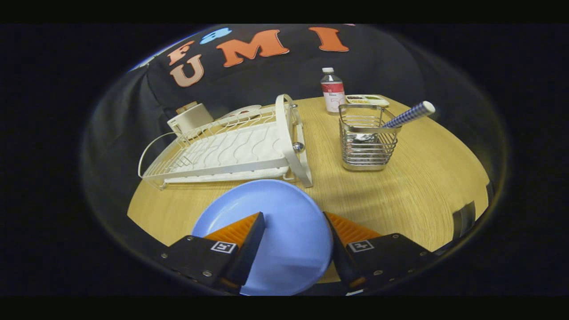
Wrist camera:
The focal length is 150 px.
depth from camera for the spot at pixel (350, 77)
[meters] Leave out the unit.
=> 0.533
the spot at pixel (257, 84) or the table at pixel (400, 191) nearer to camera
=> table at pixel (400, 191)
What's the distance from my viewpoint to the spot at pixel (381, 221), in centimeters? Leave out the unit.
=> 14.9
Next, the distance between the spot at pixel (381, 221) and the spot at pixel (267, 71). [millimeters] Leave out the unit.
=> 748
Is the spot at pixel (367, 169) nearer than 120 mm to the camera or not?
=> no
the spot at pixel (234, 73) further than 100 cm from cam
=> no
